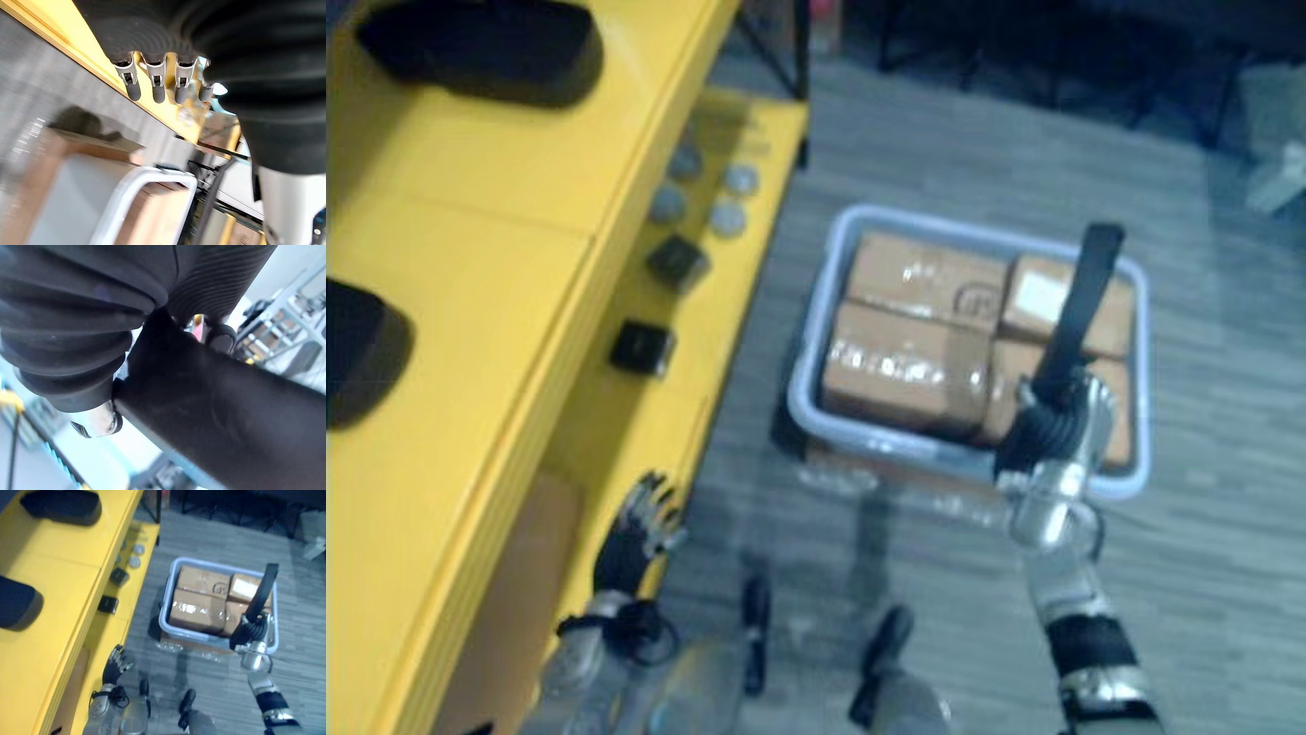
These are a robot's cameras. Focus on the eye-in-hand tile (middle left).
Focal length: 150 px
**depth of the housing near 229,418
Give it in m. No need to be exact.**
0.08 m

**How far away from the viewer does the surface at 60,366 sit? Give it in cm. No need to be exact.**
5 cm

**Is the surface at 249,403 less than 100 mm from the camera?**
Yes

